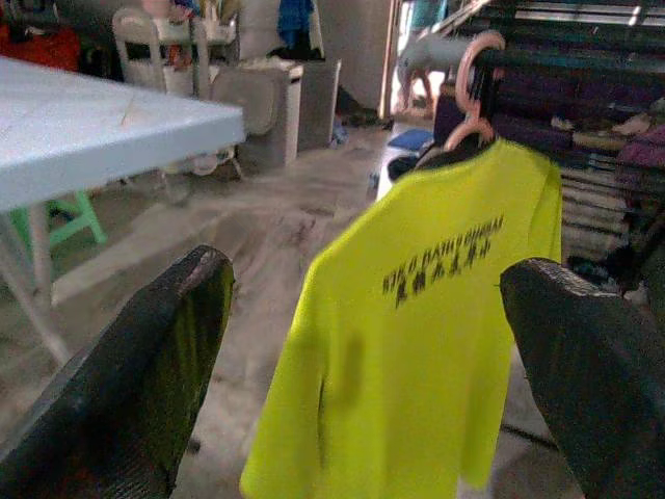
Work out how far the surface at (31,113) is from the camera's viewpoint. Use cm. Leave out the unit.

51.5

Compared with the surface at (82,146), is the surface at (433,177) closer to the camera?

yep

So how far away from us is the surface at (552,345) in this picture? Use cm. Leave out the unit.

8.0

What distance is the surface at (189,136) from the camera at? Use cm. Leave out the unit.

50.4

Which one is deeper in the image, the surface at (601,324) or the surface at (97,120)?

surface at (97,120)

